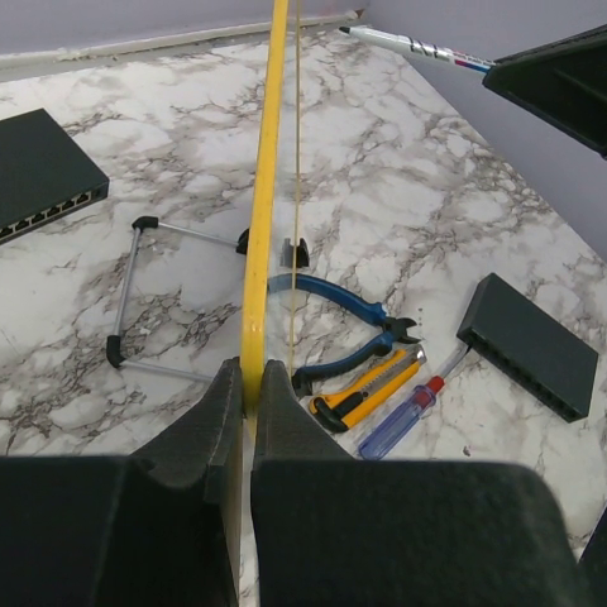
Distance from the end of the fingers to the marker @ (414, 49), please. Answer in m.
Around 0.241 m
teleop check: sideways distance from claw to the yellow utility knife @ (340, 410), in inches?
Right: 2.4 in
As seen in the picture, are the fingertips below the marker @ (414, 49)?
Yes
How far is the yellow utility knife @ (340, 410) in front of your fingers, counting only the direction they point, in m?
Around 0.124 m
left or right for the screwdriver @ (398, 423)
Right
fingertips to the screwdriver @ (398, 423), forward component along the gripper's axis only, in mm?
Around 126 mm
